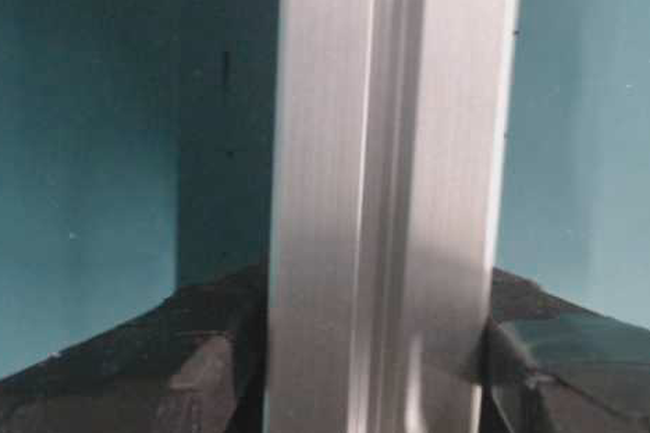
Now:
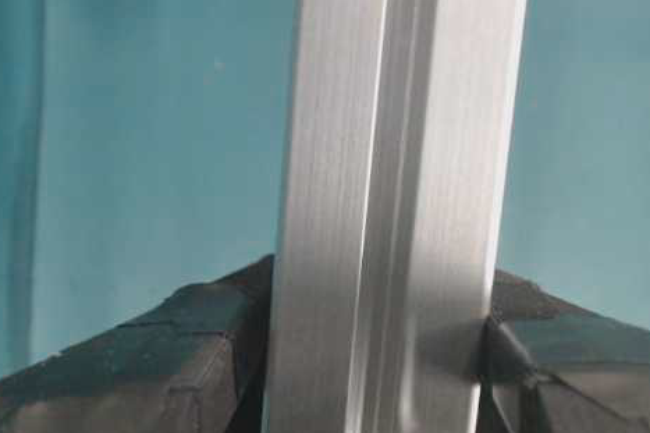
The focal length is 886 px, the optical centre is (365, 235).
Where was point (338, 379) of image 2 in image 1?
moved
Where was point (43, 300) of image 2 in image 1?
out of view
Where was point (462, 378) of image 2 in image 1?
moved
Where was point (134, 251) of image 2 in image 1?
out of view
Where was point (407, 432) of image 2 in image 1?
moved
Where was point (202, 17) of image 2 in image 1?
out of view
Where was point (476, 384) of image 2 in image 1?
moved
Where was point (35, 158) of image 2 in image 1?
out of view
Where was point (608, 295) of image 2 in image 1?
out of view
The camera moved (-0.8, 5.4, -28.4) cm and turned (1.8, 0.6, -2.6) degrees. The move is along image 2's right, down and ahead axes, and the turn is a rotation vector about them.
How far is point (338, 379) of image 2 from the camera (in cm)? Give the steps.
Same point in image 1: it moved, so can't triangulate
Depth by eye ≈ 11.9 cm
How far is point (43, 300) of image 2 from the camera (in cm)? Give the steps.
Same point in image 1: out of view, so can't triangulate
Depth by eye ≈ 47.2 cm
